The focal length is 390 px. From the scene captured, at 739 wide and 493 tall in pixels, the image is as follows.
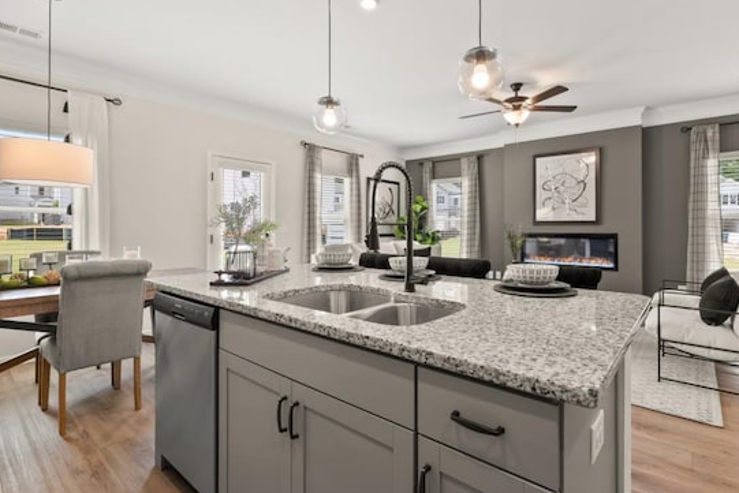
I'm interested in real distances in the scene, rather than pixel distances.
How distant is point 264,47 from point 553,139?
427cm

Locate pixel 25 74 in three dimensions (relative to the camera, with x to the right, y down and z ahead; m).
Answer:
(-2.96, -1.49, 3.50)

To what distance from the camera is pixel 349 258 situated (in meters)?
2.48

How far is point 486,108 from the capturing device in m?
5.07

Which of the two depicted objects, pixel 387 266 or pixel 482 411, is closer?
pixel 482 411

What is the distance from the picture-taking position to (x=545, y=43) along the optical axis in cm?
310

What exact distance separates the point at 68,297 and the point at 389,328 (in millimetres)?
2153

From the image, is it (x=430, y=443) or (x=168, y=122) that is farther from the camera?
(x=168, y=122)

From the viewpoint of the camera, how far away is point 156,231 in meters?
4.31

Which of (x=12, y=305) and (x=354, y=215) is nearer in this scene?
(x=12, y=305)

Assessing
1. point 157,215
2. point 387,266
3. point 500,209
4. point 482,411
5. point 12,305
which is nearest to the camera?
point 482,411

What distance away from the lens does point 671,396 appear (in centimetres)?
263

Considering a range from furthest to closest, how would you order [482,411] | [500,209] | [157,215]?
[500,209], [157,215], [482,411]

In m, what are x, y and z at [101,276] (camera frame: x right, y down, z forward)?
(-1.56, 0.17, 2.39)

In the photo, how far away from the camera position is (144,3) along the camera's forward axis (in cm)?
268

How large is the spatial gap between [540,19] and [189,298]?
9.77 feet

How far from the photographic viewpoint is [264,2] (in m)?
2.65

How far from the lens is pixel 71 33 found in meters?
3.13

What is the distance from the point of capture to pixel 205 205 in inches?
185

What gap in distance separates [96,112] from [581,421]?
456 centimetres

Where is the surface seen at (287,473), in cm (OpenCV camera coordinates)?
(-25, 71, 128)

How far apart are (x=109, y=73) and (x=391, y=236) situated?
4.86 m

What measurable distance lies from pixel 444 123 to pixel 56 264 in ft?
15.8
